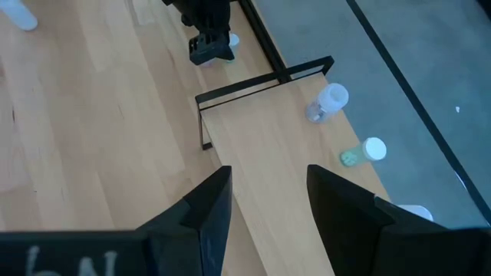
What width must the gripper clear to close on the small translucent bottle near (331,100)? Report lengths in centimetres.
-> 3.0 centimetres
How long is it, the small translucent bottle near (331,100)?
Options: 3.4 centimetres | 6.5 centimetres
-> 6.5 centimetres
Estimate how far from the lens the small translucent bottle near (331,100) is.
Options: 5.0 centimetres | 29.9 centimetres | 9.1 centimetres | 16.5 centimetres
-> 29.9 centimetres
